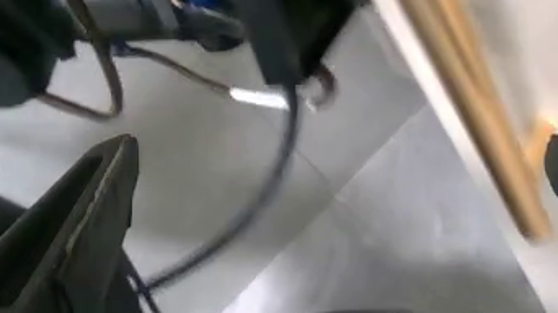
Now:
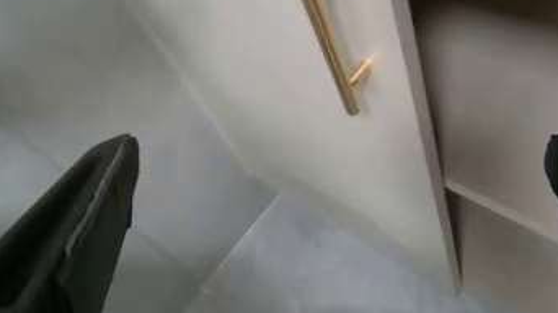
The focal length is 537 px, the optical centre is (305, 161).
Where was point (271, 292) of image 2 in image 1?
[413, 202]
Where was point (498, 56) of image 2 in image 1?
out of view
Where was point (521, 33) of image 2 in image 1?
out of view
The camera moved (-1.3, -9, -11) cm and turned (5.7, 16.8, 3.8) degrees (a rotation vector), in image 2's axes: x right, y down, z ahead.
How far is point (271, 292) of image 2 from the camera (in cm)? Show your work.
In image 1: (413, 202)
Lens distortion: small
Corrected for the turn = (413, 202) rotated by (-5.7, -16.8, -3.8) degrees = (259, 254)
Disparity in y = 254 - 292 = -38 px
Pixels from centre = 254 - 161 = 93 px
Depth = (focal length × move down - pixels from centre × move ahead) / disparity = (537 × (-9) - 93 × (-11)) / (-38) = (-4833 - (-1023)) / (-38) = -3810 / (-38) = 100.3 cm
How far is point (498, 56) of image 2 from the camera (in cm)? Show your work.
In image 1: out of view, so can't triangulate
Depth ≈ 60.6 cm
